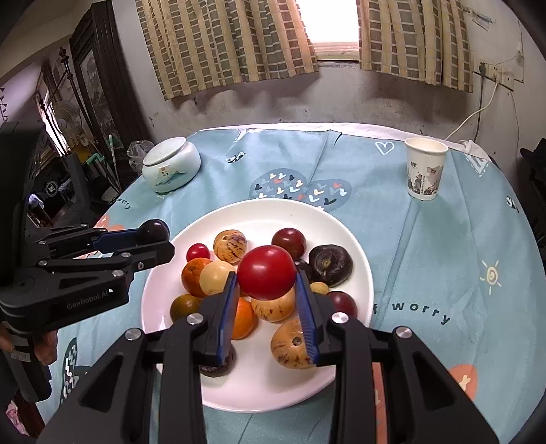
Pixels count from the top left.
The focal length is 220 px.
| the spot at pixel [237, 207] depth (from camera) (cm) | 30 |
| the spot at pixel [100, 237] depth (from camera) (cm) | 14 |
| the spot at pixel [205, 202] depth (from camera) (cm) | 37 |
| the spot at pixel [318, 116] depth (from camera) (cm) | 92 |
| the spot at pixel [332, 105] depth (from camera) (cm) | 85 |
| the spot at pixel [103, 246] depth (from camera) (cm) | 14 |
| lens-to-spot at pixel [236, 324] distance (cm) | 18 |
